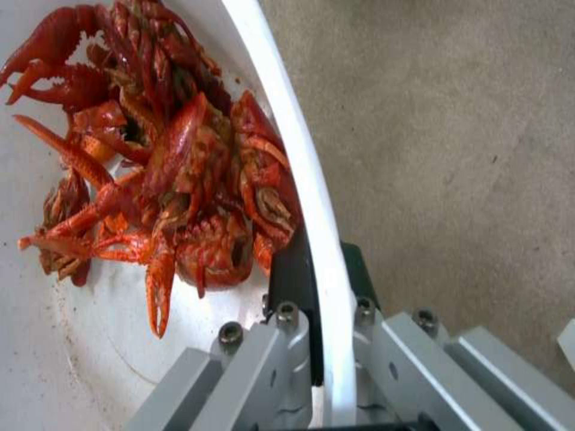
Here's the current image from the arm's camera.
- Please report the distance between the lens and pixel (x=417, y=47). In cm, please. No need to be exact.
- 61 cm
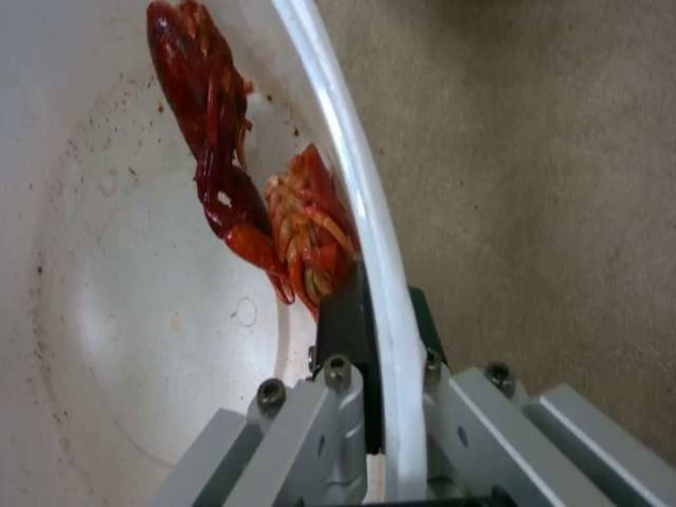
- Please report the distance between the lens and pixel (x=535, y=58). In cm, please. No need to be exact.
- 58 cm
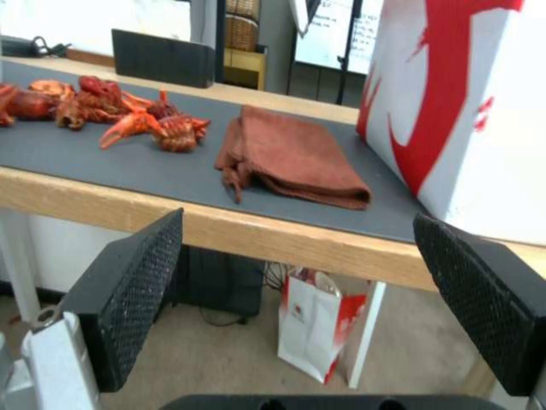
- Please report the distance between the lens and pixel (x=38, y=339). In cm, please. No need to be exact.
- 6 cm
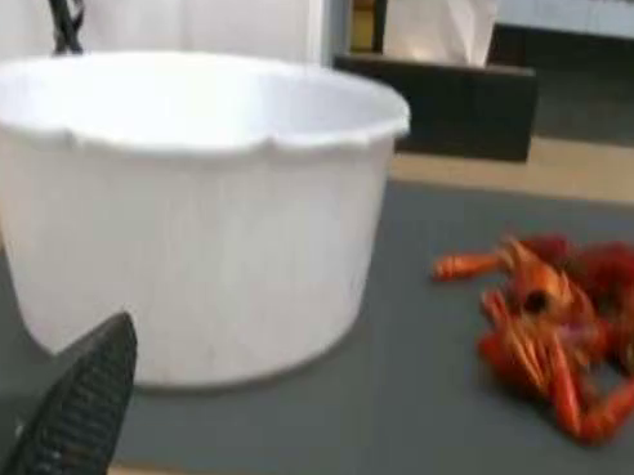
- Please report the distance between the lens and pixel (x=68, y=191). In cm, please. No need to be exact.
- 27 cm
